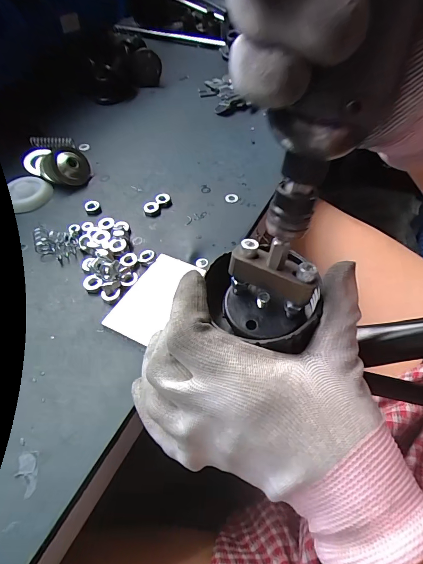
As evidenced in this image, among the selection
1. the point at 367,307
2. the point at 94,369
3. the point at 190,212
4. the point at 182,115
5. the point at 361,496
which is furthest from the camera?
the point at 182,115

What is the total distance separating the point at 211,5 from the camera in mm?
796

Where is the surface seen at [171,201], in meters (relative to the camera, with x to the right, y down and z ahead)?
(-0.038, -0.076, 0.328)

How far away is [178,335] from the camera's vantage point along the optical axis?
0.159 meters

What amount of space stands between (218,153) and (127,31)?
17.56 inches

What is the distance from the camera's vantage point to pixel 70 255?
290 millimetres

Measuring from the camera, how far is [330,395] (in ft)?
0.515

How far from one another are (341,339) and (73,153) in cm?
31.1

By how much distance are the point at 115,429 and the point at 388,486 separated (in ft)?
0.470

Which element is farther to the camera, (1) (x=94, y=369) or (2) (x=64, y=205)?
(2) (x=64, y=205)

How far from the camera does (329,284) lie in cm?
17.4

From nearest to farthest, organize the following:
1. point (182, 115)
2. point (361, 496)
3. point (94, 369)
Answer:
point (361, 496)
point (94, 369)
point (182, 115)

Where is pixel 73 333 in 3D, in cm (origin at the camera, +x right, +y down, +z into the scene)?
(-9.8, 3.7, 24.6)

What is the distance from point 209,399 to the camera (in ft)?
0.518

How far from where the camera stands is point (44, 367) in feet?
0.758

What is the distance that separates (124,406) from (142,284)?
92 millimetres

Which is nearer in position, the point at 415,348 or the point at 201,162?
the point at 415,348

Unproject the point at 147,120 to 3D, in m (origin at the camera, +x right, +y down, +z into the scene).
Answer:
(-0.079, -0.199, 0.431)

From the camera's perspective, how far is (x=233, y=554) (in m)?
0.258

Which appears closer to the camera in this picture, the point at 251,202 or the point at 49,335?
the point at 49,335

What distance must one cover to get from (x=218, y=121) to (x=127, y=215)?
0.199m

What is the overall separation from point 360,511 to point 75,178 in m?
0.345

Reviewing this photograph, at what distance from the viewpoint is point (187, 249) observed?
11.37 inches
